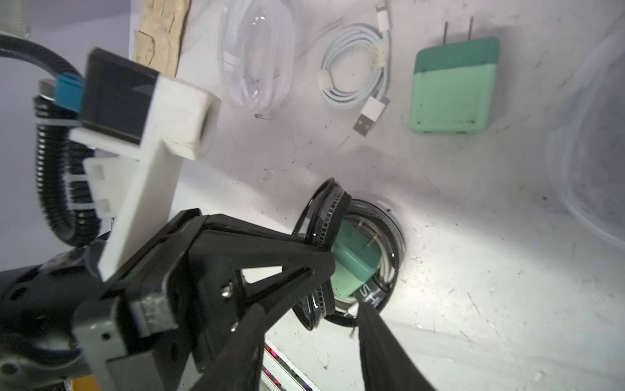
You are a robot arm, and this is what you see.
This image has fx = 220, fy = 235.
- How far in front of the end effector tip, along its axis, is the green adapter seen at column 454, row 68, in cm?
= 7.7
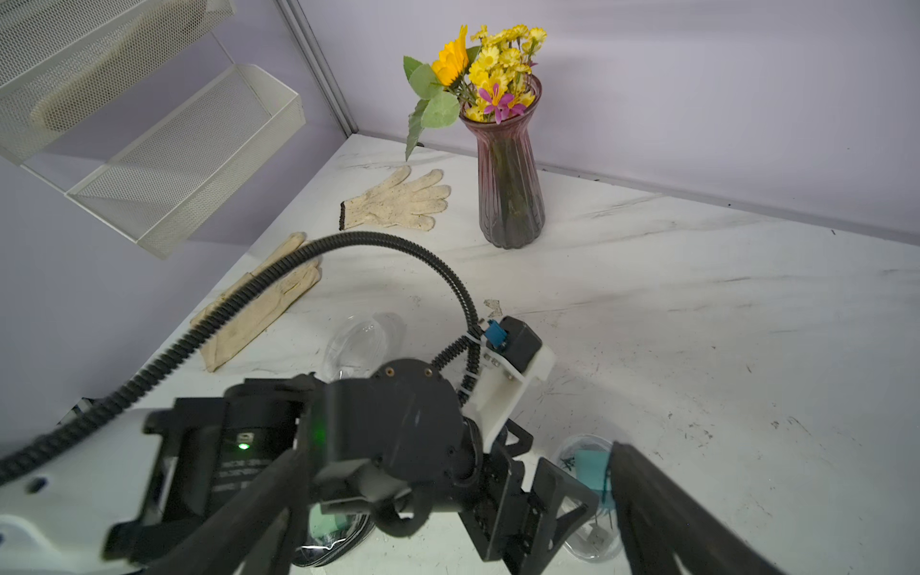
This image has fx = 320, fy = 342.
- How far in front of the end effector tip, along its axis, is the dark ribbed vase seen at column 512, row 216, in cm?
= 39.8
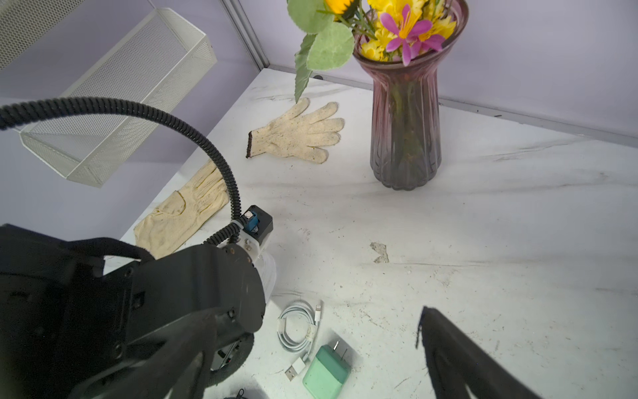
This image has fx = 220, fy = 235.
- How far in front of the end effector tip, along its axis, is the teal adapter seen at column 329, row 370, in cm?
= 8.7
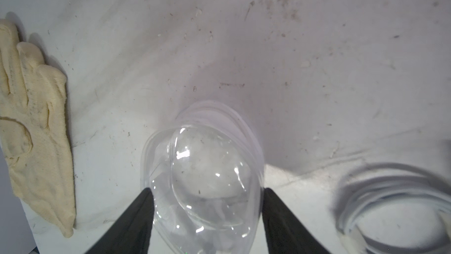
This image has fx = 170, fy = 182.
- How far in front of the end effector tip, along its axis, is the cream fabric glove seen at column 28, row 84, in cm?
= 10.2
